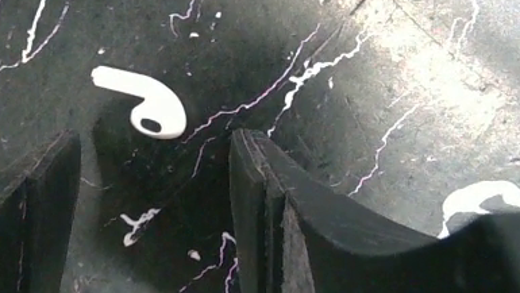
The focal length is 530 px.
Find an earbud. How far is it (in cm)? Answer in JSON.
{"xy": [162, 108], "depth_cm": 15.9}
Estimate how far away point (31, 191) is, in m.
0.10
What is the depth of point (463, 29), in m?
0.14
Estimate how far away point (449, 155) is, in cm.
14.2
